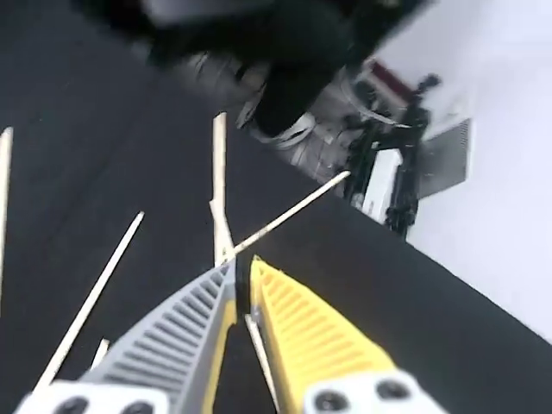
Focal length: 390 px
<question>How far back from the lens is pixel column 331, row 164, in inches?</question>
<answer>Maybe 57.7 in.</answer>
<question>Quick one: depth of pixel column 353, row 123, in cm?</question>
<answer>It's 157.4 cm away.</answer>
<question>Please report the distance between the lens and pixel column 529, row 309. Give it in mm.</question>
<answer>Approximately 835 mm.</answer>
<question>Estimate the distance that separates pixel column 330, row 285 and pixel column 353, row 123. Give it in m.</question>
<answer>Roughly 1.269 m in a straight line.</answer>
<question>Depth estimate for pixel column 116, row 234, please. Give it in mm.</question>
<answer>Approximately 320 mm.</answer>
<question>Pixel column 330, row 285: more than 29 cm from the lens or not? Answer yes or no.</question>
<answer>yes</answer>
